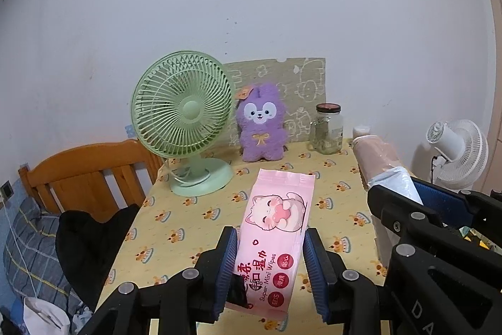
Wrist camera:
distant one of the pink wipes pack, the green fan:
The green fan
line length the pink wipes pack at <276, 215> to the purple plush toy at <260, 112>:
497 mm
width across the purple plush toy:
127 mm
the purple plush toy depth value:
583 mm
